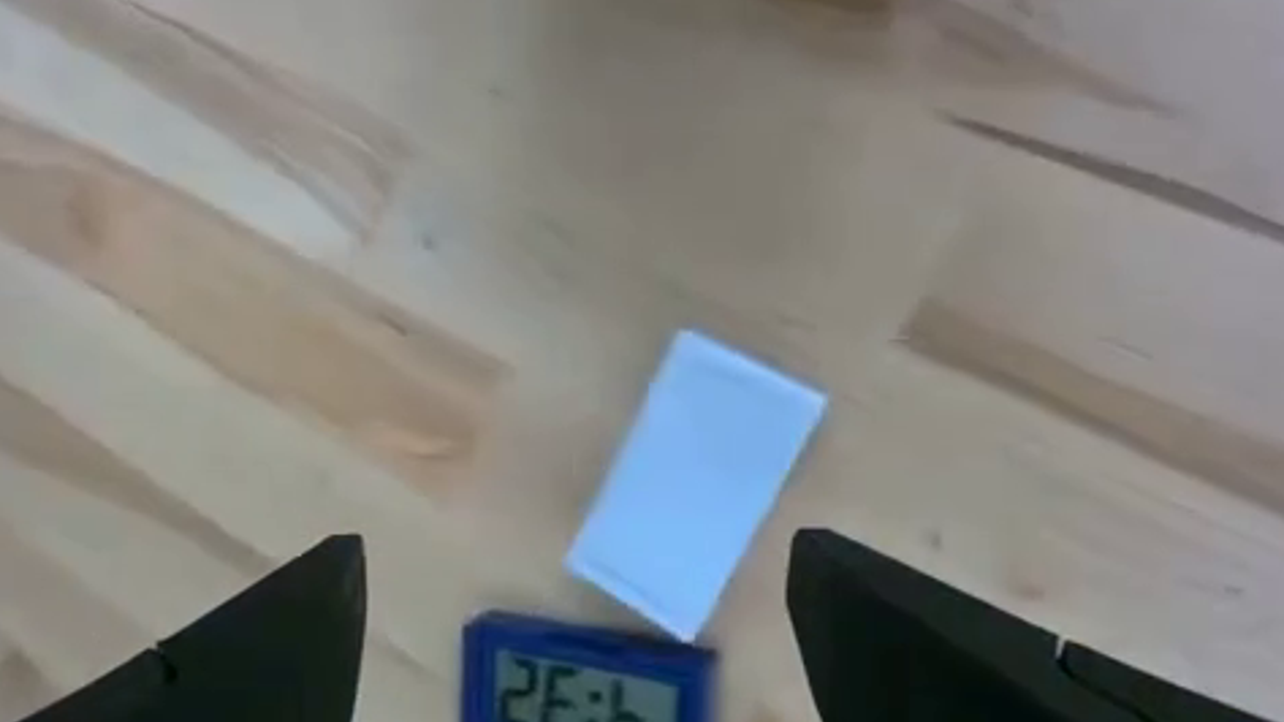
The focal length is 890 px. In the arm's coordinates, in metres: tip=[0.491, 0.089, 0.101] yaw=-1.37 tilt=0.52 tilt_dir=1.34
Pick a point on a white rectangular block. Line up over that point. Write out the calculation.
White rectangular block: at (726, 422)
Spot straight below the gripper: (761, 469)
Offset right in the picture ≈ -0.007 m
Offset up in the picture ≈ 0.010 m
Picture right, in the arm's axes = (cos(yaw), sin(yaw)) = (cos(-1.37), sin(-1.37)) = (0.199, -0.980)
Picture up, in the arm's axes = (-sin(yaw), cos(yaw)) = (0.980, 0.199)
Move = offset right × picture right + offset up × picture up = -0.007 × (0.199, -0.980) + 0.010 × (0.980, 0.199) = (0.008, 0.009) m
Target = tip + move = (0.491, 0.089) + (0.008, 0.009) = (0.499, 0.098) m
Distance to move = √(0.008² + 0.009²) = 0.012 m
Lined up before moving (within 0.02 m)? 0.012 < 0.02, so yes
